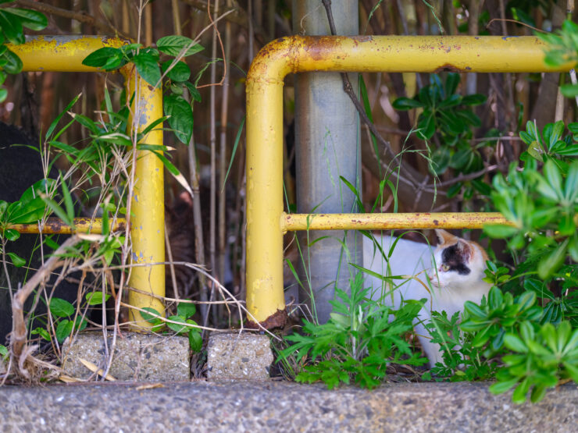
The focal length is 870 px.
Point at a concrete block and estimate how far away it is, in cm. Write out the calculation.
Location: (131, 356)
Opposite edges: (64, 353), (187, 360)
Size in pixels = √((187 − 64)² + (360 − 353)²) = 123 px
Real size ≈ 18.7 cm
Depth = focal length × real size ÷ size in pixels = 870 × 18.7 ÷ 123 = 132.3 cm
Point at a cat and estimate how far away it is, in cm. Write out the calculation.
Location: (433, 276)
Opposite edges: (363, 262), (487, 292)
Size in pixels = √((487 − 363)² + (292 − 262)²) = 128 px
Real size ≈ 26.0 cm
Depth = focal length × real size ÷ size in pixels = 870 × 26.0 ÷ 128 = 176.7 cm
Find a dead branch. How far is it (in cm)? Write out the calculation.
Location: (19, 301)
Opposite edges: (13, 363), (73, 236)
Size in pixels = √((73 − 13)² + (363 − 236)²) = 140 px
Real size ≈ 18.9 cm
Depth = focal length × real size ÷ size in pixels = 870 × 18.9 ÷ 140 = 117.5 cm
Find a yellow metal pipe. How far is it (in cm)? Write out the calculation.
Location: (340, 62)
Opposite edges: (248, 200), (536, 38)
Size in pixels = √((536 − 248)² + (200 − 38)²) = 330 px
Real size ≈ 51.4 cm
Depth = focal length × real size ÷ size in pixels = 870 × 51.4 ÷ 330 = 135.5 cm
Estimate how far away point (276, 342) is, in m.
1.37
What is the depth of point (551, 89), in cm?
190.0
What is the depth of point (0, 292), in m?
1.44
